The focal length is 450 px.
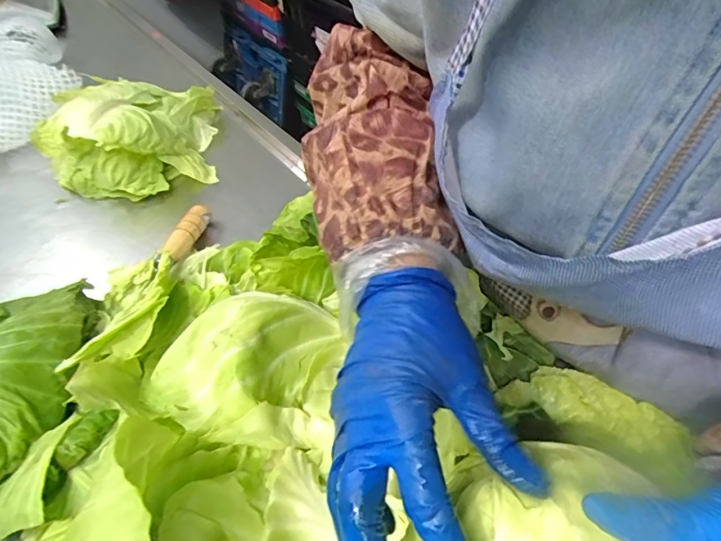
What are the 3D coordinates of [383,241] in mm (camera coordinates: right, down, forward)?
(13, -16, 247)

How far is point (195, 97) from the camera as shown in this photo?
0.626 m

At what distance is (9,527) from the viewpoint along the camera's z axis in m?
0.285

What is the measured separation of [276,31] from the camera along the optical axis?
4.165 feet

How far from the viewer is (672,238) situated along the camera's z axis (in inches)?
6.79

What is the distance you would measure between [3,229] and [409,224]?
1.767ft

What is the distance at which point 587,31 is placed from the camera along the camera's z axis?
0.183 m

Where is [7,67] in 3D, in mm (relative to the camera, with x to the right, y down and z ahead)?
(-490, -282, 621)

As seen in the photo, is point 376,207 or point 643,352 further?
point 643,352

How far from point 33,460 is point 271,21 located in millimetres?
1250

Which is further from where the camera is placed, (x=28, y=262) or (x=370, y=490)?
(x=28, y=262)

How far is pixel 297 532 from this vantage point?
0.845 feet

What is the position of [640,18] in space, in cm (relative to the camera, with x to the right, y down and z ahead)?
(10.4, -9.4, 16.6)

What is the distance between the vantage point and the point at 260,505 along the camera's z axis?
286 mm

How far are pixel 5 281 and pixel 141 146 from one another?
0.209 m

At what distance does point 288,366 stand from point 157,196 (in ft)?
1.137

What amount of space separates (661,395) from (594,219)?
0.574 feet

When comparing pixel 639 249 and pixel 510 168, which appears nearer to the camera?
pixel 639 249

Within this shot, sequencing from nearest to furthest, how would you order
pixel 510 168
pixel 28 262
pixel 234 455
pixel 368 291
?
pixel 510 168 → pixel 368 291 → pixel 234 455 → pixel 28 262

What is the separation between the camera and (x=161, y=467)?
25.4 cm

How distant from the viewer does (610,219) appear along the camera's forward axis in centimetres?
19.3

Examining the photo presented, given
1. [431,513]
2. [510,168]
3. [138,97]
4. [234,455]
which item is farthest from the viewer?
[138,97]

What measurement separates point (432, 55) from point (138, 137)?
1.319 feet
